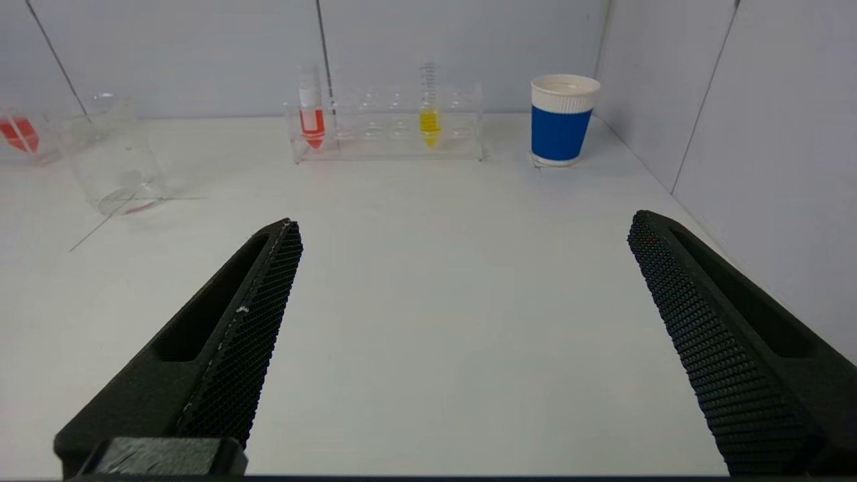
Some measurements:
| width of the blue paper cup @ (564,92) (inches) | 2.5 |
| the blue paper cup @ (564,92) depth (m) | 0.470 |
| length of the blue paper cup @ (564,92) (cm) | 10.6 |
